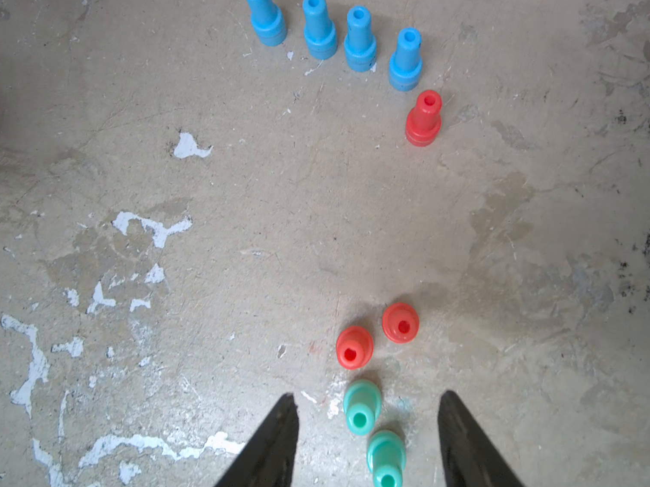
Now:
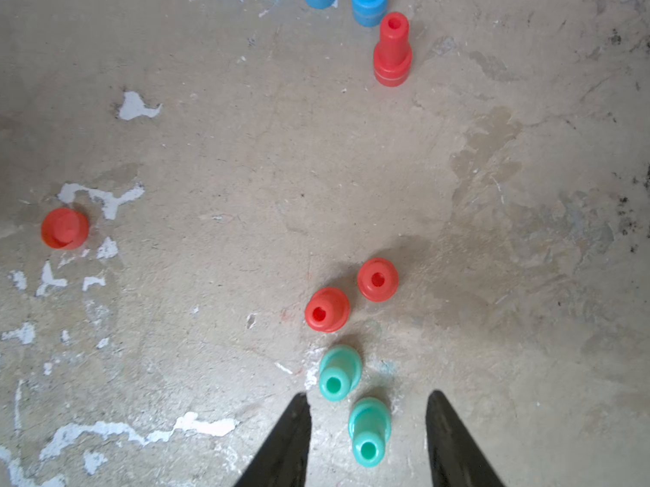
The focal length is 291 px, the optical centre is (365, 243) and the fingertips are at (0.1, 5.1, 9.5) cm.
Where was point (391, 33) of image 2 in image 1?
[426, 108]
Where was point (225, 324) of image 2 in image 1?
[258, 352]
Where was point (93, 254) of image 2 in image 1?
[141, 278]
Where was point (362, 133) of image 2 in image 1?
[391, 186]
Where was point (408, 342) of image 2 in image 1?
[424, 381]
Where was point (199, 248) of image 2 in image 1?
[238, 280]
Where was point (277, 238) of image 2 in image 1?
[309, 276]
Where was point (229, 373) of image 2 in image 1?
[259, 398]
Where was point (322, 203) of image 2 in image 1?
[352, 247]
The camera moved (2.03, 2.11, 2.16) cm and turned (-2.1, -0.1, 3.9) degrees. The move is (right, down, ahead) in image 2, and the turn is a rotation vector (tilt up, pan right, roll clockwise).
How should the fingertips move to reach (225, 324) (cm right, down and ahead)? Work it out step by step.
Same point in image 1: (258, 352)
Lens distortion: small
Without the rotation = (258, 352) rotated by (2.1, 0.1, -3.9) degrees = (267, 347)
Shift in x = 267 - 225 = 42 px
Pixels from centre = 267 - 365 = -98 px
Depth = (focal length × move right - pixels from centre × move ahead) / shift = (291 × 2.03 - (-98) × 2.16) / 42 = (590.73 - (-211.68)) / 42 = 802.41 / 42 = 19.1 cm
Right of the camera ≈ -9.2 cm
Down from the camera ≈ 4.9 cm
Offset = (right, down, depth) - fingertips = (-9.2, 4.9, 19.1) - (0.1, 5.1, 9.5) = (-9.3, -0.2, 9.6) cm
Is that point where the fingertips would close? no
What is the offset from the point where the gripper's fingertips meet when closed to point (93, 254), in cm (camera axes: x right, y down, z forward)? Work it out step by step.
Same point in image 1: (141, 278)
Lens distortion: small
Without the rotation = (141, 278) rotated by (2.1, 0.1, -3.9) degrees = (145, 282)
Shift in x = 145 - 93 = 52 px
Pixels from centre = 145 - 365 = -220 px
Depth = (focal length × move right - pixels from centre × move ahead) / shift = (291 × 2.03 - (-220) × 2.16) / 52 = (590.73 - (-475.2)) / 52 = 1065.93 / 52 = 20.5 cm
Right of the camera ≈ -19.3 cm
Down from the camera ≈ 0.7 cm
Offset = (right, down, depth) - fingertips = (-19.3, 0.7, 20.5) - (0.1, 5.1, 9.5) = (-19.4, -4.4, 11.0) cm
Is that point where the fingertips would close? no
